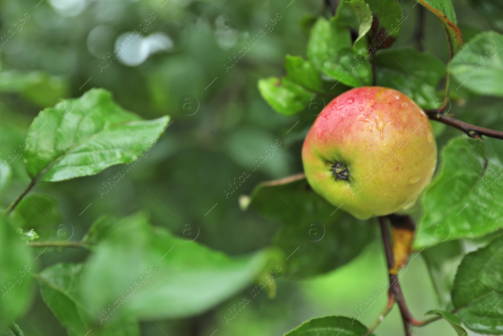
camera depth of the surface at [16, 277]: 16.6 cm
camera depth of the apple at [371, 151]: 23.6 cm
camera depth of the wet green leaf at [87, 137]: 26.1 cm
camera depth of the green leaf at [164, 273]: 18.4 cm
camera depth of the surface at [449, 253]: 35.1 cm
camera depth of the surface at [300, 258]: 32.1 cm
